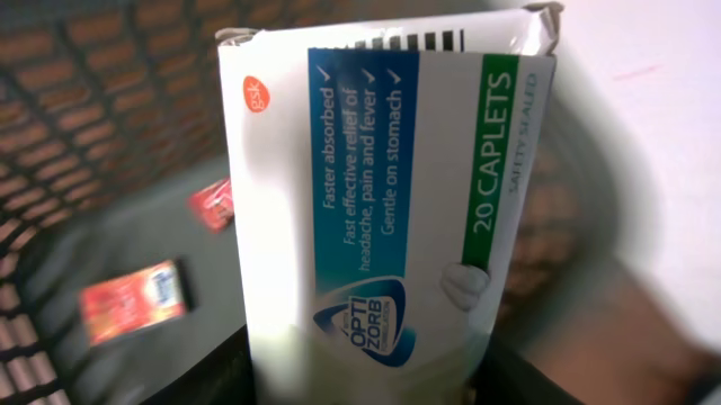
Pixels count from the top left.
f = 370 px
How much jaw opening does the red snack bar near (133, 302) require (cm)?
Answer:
4.6
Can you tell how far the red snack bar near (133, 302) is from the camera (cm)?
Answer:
31.1
